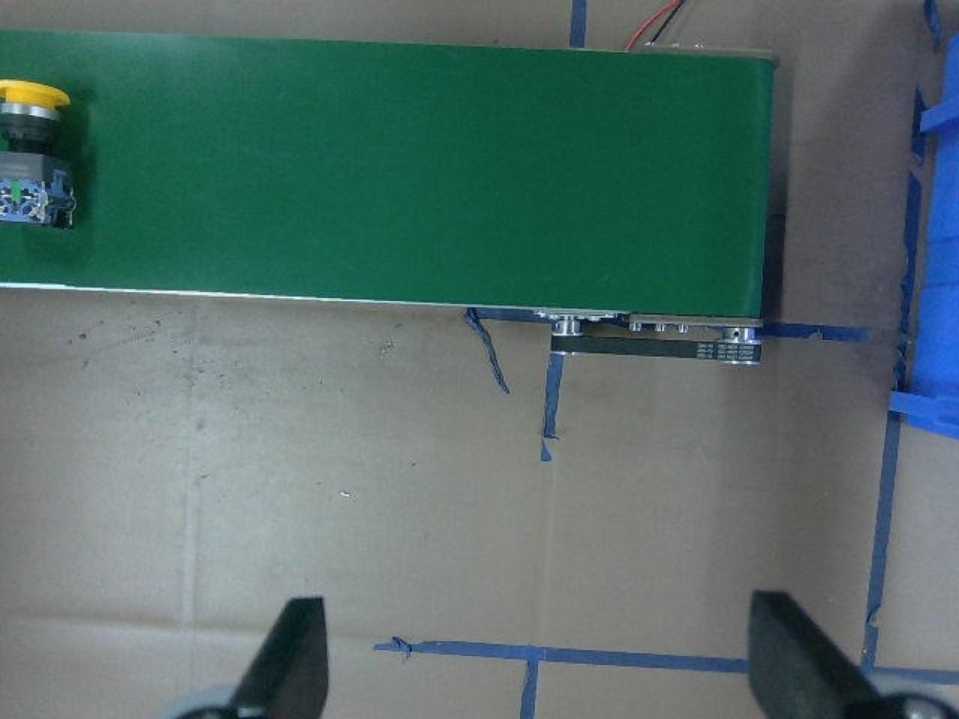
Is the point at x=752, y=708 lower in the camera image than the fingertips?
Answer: yes
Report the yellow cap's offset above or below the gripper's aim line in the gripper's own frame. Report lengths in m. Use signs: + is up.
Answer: 0.182
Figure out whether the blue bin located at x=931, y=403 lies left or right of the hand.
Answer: right
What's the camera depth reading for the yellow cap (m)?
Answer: 0.388
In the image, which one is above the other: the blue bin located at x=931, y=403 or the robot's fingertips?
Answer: the blue bin located at x=931, y=403
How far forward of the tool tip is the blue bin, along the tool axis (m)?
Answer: 0.275
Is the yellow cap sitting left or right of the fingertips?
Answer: left
